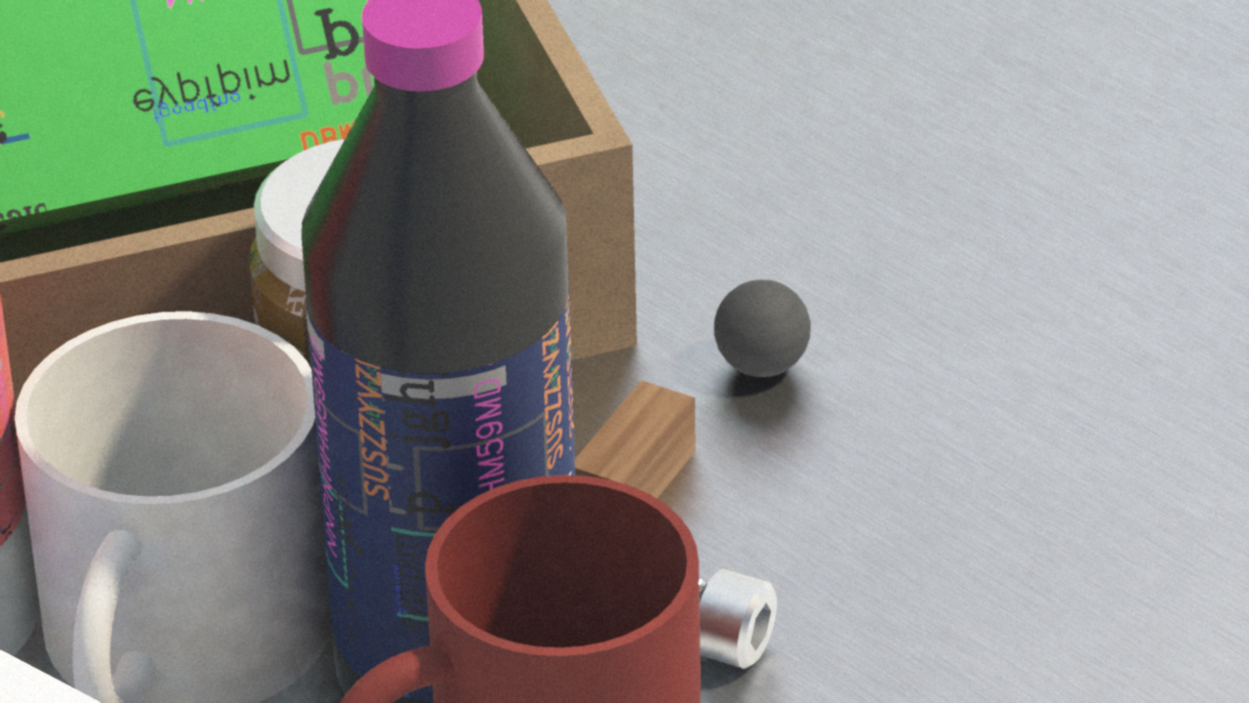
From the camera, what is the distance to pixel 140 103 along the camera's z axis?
136.9 cm

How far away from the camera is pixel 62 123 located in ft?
4.474

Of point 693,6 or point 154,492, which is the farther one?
point 693,6

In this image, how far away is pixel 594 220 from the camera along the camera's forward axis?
1.353m

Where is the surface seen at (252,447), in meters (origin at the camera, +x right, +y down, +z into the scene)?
(-0.105, 0.027, 1.299)

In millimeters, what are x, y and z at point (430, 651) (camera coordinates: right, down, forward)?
(-49, 76, 1162)

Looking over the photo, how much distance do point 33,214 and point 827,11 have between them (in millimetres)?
301

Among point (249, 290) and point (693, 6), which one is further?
point (693, 6)

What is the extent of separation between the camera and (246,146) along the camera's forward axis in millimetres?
1376

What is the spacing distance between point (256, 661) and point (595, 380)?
0.167m

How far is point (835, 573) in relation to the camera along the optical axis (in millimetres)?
1305

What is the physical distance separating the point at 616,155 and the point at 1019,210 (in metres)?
0.159

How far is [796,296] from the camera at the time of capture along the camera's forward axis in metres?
1.365

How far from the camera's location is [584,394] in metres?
1.370

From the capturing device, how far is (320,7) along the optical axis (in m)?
1.384

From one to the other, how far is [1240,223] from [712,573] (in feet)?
0.761

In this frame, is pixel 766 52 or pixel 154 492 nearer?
pixel 154 492

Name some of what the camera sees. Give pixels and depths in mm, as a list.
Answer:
- ball (762, 328): 1355 mm
- block (643, 440): 1321 mm
